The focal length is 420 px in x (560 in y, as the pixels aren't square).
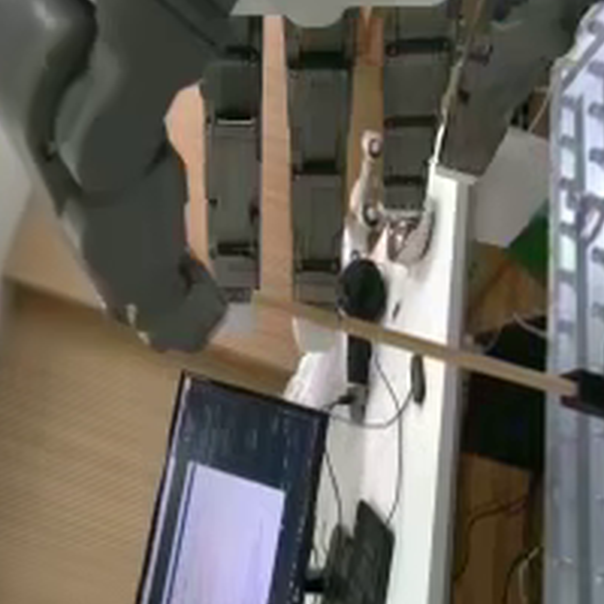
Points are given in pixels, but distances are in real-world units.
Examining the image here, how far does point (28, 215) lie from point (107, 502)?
1.422 m

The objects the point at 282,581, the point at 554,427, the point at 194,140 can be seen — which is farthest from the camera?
the point at 194,140

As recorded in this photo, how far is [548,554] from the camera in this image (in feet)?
0.762

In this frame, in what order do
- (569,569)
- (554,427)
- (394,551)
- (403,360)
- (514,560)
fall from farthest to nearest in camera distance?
(514,560) > (403,360) > (394,551) > (554,427) > (569,569)

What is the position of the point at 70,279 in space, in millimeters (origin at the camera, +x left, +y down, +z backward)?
(1416, -105, -2489)

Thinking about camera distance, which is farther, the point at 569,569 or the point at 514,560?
the point at 514,560

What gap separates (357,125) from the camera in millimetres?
3229

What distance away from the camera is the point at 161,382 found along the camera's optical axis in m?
2.604

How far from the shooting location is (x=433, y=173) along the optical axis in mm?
745

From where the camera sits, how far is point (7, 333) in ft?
8.373

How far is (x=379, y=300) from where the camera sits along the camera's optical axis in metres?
0.900

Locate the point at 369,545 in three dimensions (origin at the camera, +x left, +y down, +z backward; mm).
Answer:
(-109, 294, -663)

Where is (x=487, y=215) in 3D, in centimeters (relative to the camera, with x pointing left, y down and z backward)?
(-29.4, -10.3, -66.2)

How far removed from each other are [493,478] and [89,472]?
2.186 meters

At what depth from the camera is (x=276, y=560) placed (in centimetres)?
81.8

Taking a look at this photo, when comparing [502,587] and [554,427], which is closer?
[554,427]

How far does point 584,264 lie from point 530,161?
1.679ft

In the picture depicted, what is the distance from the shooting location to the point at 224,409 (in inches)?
34.47

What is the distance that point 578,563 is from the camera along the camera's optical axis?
0.213 metres

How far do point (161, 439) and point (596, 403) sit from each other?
2.623m

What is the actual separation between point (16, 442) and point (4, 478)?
16.0 centimetres

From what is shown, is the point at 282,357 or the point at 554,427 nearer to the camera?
the point at 554,427

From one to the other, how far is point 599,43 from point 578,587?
0.815 ft
